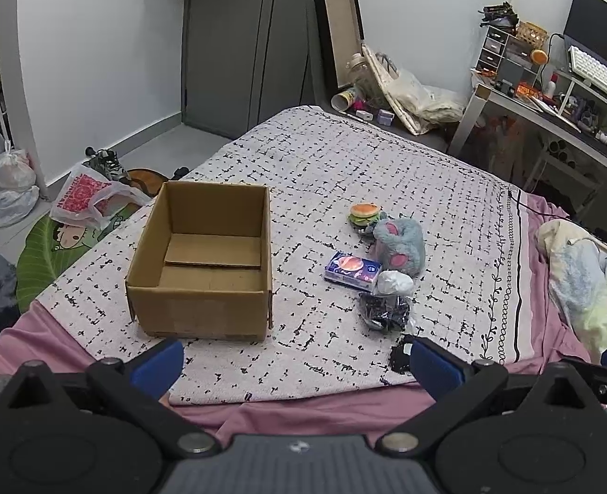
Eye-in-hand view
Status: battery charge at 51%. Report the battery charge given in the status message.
The battery charge is 51%.
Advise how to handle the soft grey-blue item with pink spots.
Grip it gently around its middle.
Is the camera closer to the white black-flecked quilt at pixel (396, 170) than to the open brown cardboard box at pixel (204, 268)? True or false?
false
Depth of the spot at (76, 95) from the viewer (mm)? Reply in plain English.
Depth: 1083 mm.
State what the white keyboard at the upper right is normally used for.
It is used for typing on a computer.
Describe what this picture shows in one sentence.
Two dark robot arms reach toward a surface covered with a white patterned cloth, which holds an open box and a small group of assorted items, in a cluttered room.
